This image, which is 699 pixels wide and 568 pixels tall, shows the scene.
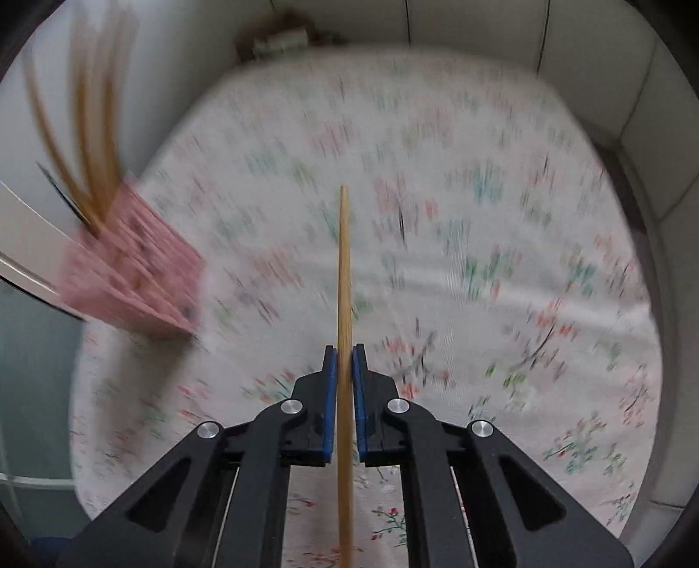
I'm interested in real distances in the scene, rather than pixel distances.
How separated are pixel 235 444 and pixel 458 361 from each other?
0.130 meters

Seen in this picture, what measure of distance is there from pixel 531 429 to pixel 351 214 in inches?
7.63

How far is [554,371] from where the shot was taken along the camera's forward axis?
129 mm

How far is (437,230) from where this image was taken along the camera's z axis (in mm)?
179

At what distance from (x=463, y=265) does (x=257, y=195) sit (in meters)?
0.176

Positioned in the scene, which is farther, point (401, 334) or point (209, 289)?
point (209, 289)

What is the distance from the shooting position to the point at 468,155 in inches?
7.78

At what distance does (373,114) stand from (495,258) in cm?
18.7

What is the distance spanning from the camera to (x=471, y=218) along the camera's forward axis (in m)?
0.178

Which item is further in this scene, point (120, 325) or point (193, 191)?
point (193, 191)

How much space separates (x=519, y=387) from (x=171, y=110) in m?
0.649

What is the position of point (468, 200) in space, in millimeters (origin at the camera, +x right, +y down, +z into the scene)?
(95, -68, 183)

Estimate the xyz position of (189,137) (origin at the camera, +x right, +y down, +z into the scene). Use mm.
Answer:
(-211, -207, 279)

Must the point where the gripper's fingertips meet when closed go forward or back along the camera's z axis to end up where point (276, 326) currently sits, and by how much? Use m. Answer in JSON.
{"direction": "forward", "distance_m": 0.044}

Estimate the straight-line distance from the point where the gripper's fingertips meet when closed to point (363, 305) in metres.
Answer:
0.049

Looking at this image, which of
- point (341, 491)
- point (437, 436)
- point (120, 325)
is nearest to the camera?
point (437, 436)

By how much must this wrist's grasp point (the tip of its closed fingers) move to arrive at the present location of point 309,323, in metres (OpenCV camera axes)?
(-0.024, -0.015, 0.041)

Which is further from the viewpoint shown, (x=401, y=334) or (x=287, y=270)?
(x=287, y=270)

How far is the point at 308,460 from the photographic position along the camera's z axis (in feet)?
0.203

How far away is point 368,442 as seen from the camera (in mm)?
65

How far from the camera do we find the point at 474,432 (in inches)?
2.40

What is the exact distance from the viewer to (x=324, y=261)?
0.603 ft

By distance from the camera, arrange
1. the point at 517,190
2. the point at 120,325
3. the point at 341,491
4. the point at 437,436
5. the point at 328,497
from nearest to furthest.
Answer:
the point at 437,436 → the point at 341,491 → the point at 328,497 → the point at 120,325 → the point at 517,190

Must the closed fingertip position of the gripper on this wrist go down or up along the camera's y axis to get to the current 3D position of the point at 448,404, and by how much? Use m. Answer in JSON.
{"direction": "down", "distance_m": 0.030}

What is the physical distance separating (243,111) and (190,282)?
0.251 meters

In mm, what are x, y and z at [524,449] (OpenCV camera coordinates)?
(110, 98, 116)

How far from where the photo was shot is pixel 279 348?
0.168 meters
